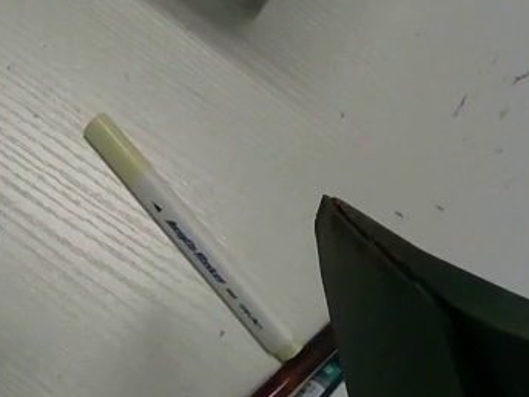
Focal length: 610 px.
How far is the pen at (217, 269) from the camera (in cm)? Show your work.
Real size ~ 12.3 cm
Endpoints: (91, 120), (291, 356)
Size in the image = sqrt((291 - 91)**2 + (356 - 120)**2) = 309 px
Distance = focal length * real size / size in the image = 610 * 12.3 / 309 = 24.3 cm
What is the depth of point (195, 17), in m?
0.279
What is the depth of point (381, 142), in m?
0.282
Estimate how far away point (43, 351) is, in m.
0.222
